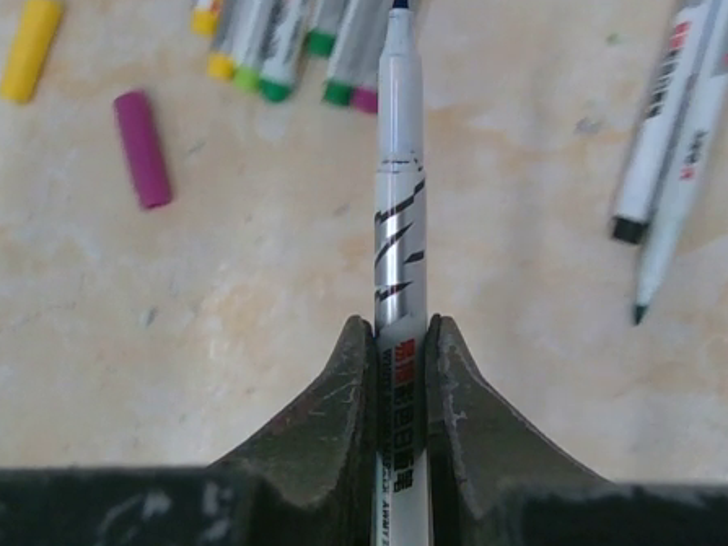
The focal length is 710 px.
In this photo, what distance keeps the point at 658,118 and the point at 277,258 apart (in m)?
0.134

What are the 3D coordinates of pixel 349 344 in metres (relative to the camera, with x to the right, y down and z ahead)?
(-0.002, 0.012, 0.122)

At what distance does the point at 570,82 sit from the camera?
217 millimetres

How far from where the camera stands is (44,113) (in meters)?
0.281

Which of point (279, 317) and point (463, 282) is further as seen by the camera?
point (279, 317)

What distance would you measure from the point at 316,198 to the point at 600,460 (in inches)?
5.00

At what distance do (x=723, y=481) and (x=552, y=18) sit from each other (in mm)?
153

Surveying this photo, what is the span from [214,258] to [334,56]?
3.31 inches

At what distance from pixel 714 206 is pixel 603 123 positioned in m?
0.042

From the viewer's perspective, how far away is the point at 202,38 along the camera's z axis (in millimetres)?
259

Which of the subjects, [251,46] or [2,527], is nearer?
[2,527]

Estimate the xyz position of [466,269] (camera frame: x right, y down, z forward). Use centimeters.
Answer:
(3.4, -0.1, 23.0)

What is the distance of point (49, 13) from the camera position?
27.0cm

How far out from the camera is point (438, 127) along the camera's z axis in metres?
0.232

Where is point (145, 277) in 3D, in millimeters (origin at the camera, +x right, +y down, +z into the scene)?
(-80, 1, 269)

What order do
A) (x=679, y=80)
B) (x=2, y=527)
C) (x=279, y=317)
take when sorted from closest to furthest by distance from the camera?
1. (x=2, y=527)
2. (x=679, y=80)
3. (x=279, y=317)

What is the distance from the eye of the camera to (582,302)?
0.218m

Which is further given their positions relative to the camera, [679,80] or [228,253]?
[228,253]

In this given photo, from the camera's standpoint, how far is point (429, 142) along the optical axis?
0.233m

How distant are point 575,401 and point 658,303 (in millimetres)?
40

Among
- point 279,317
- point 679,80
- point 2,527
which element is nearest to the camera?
point 2,527

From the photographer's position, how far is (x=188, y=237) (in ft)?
0.861

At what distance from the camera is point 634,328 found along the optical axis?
213mm
